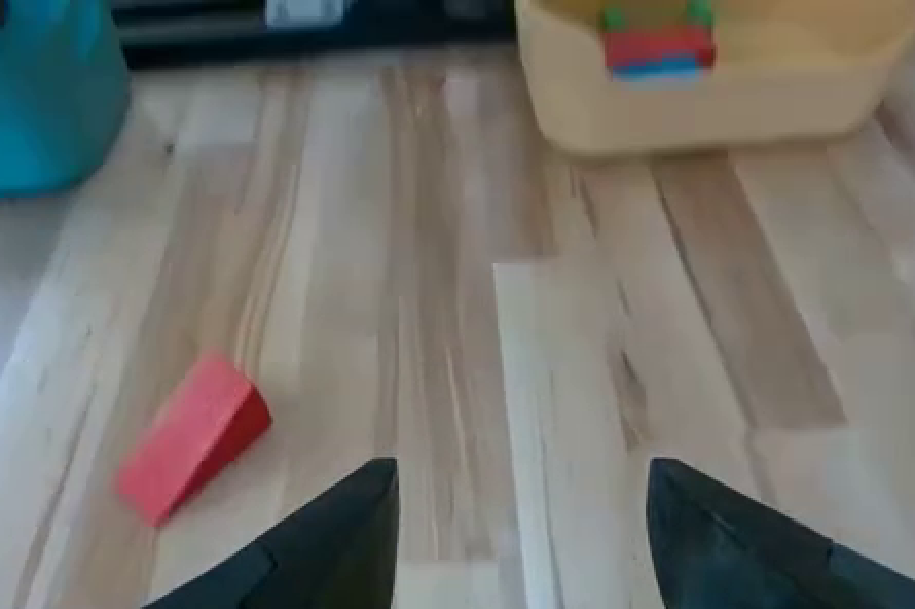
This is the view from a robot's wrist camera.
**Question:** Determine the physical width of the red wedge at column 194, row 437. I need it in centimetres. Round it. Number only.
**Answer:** 3

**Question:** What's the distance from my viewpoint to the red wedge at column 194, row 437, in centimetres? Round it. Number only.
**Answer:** 25

